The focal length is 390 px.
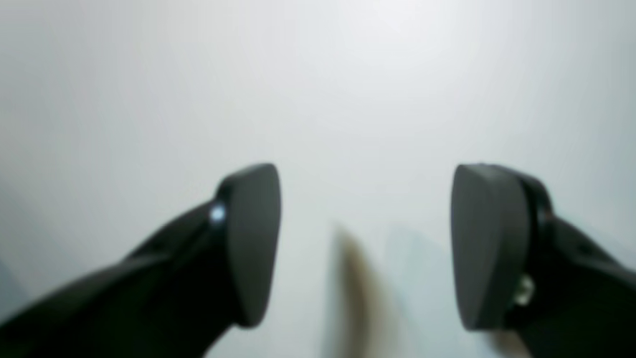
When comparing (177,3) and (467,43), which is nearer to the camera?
(467,43)

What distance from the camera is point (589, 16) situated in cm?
10.9

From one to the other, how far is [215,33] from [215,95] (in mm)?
25

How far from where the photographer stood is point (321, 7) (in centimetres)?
15.0

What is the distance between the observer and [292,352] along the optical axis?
0.16 m

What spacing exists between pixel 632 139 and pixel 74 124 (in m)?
0.24

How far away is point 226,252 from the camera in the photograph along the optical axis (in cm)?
8.3

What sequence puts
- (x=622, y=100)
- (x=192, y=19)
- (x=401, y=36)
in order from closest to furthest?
(x=622, y=100) → (x=401, y=36) → (x=192, y=19)

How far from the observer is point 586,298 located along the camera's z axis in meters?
0.06

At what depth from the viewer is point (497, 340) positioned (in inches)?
4.83

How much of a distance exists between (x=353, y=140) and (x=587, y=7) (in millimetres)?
83

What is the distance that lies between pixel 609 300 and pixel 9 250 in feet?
0.97

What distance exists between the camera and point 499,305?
2.93 inches

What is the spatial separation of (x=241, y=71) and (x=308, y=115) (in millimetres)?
36

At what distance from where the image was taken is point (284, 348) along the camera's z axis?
163 mm

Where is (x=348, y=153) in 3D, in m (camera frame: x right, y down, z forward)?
(0.012, -0.009, 0.147)

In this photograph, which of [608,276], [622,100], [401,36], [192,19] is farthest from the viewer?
[192,19]

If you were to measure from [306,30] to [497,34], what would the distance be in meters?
0.07

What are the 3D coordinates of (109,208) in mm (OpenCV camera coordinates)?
(-102, 15, 208)

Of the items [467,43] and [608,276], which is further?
[467,43]

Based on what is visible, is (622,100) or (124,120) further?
(124,120)

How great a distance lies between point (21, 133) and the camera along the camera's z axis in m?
0.24

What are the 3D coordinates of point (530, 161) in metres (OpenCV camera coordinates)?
(0.067, -0.006, 0.116)
